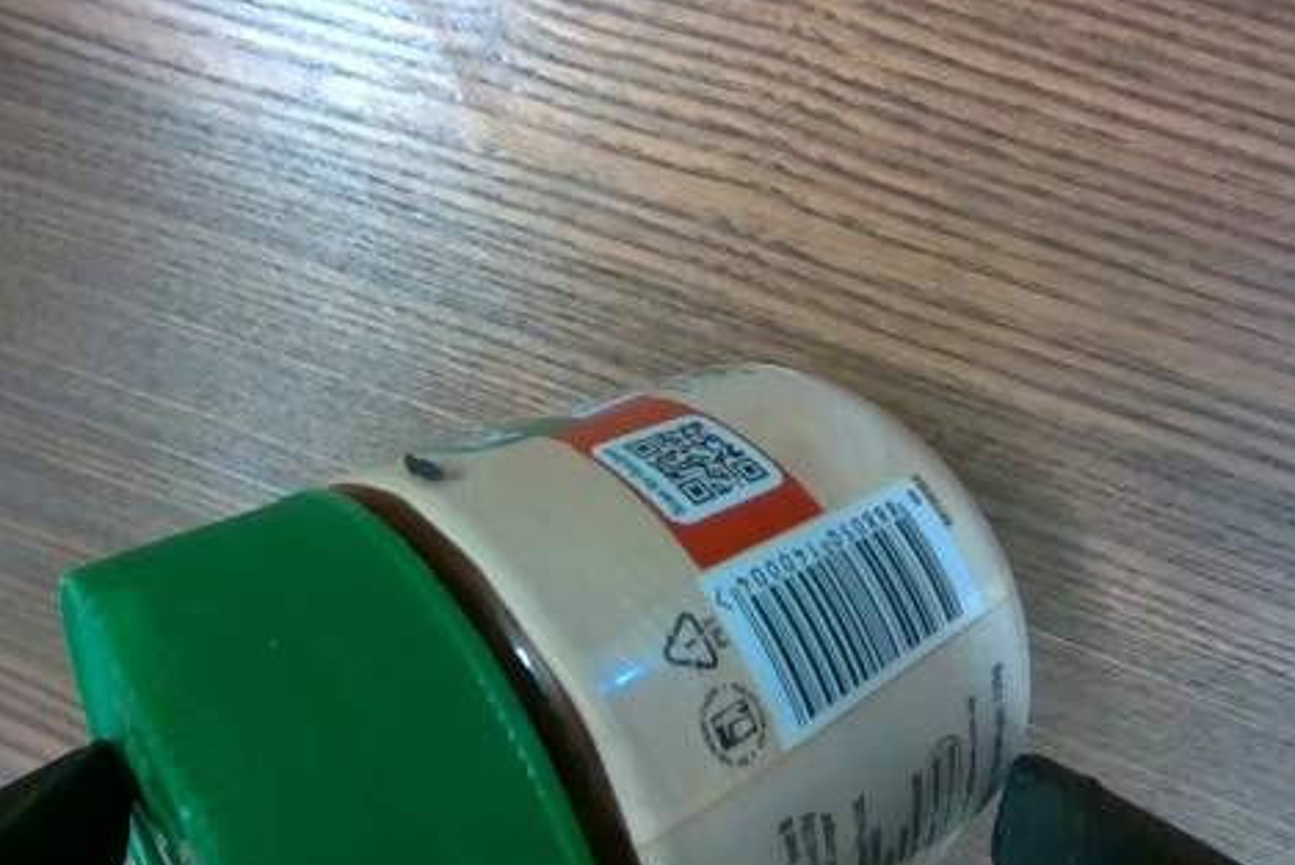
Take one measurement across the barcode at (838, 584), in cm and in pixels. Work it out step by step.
Real span ≈ 1.7 cm
Edge pixels: (809, 525), (885, 679)
Apparent span = sqrt((885 - 809)^2 + (679 - 525)^2) = 172 px
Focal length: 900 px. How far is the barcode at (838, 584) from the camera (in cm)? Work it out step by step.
Distance from the camera = focal length * real span / apparent span = 900 * 1.7 / 172 = 8.9 cm
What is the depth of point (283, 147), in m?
0.144
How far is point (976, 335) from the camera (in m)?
0.129
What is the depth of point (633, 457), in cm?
9.3
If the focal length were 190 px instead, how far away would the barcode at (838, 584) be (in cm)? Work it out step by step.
Distance from the camera = focal length * real span / apparent span = 190 * 1.7 / 172 = 1.9 cm
